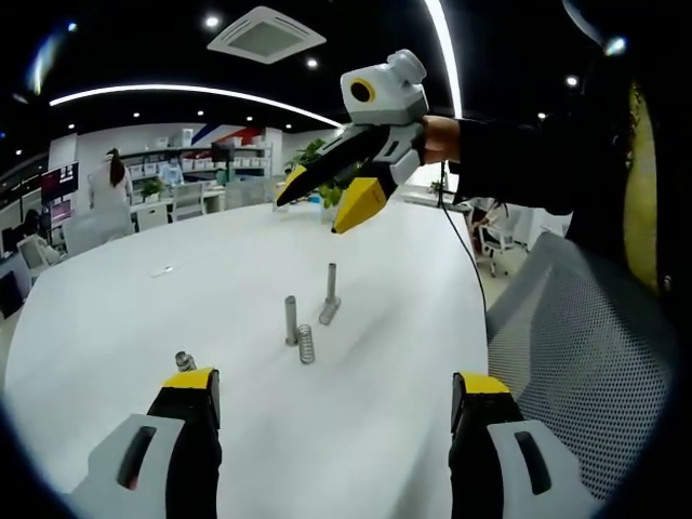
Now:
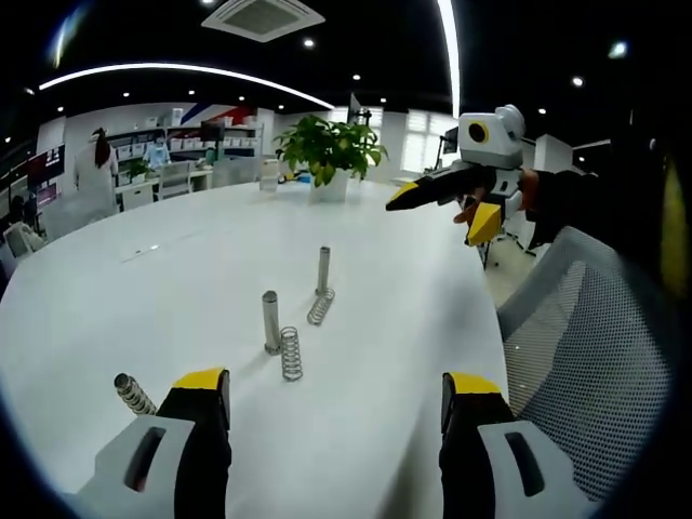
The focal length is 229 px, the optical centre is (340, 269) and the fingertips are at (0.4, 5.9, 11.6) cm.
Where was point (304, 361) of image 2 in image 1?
[316, 354]
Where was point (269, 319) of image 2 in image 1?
[290, 318]
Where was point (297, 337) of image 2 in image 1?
[311, 334]
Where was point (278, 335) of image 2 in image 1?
[296, 331]
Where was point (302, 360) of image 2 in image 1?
[315, 353]
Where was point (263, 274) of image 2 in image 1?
[277, 285]
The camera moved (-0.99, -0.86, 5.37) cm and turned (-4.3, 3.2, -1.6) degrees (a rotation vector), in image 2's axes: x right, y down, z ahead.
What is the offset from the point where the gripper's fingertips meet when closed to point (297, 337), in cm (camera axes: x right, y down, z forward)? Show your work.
Same point in image 1: (311, 334)
Lens distortion: small
With the camera's turn undone = (311, 334) rotated by (4.3, -3.2, 1.6) degrees = (297, 315)
Shift in y = 315 - 337 = -22 px
Pixels from centre = 315 - 269 = 46 px
Depth = (focal length * move down - pixels from centre * move ahead) / shift = (229 * (-0.86) - 46 * 5.37) / (-22) = (-196.94 - 247.02) / (-22) = -443.96 / (-22) = 20.2 cm
Right of the camera ~ -4.0 cm
Down from the camera ~ 6.4 cm
From the fingertips = (right, down, depth) - fingertips = (-4.0, 6.4, 20.2) - (0.4, 5.9, 11.6) = (-4.4, 0.5, 8.6) cm
Would the fingertips close on that exact spot? no
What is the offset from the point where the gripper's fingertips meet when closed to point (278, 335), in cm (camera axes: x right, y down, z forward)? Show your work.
Same point in image 1: (296, 331)
Lens distortion: small
With the camera's turn undone = (296, 331) rotated by (4.3, -3.2, 1.6) degrees = (282, 312)
Shift in y = 312 - 335 = -23 px
Pixels from centre = 312 - 269 = 43 px
Depth = (focal length * move down - pixels from centre * move ahead) / shift = (229 * (-0.86) - 43 * 5.37) / (-23) = (-196.94 - 230.91) / (-23) = -427.85 / (-23) = 18.6 cm
Right of the camera ~ -5.4 cm
Down from the camera ~ 5.7 cm
From the fingertips = (right, down, depth) - fingertips = (-5.4, 5.7, 18.6) - (0.4, 5.9, 11.6) = (-5.8, -0.2, 7.0) cm
Would the fingertips close on that exact spot? no
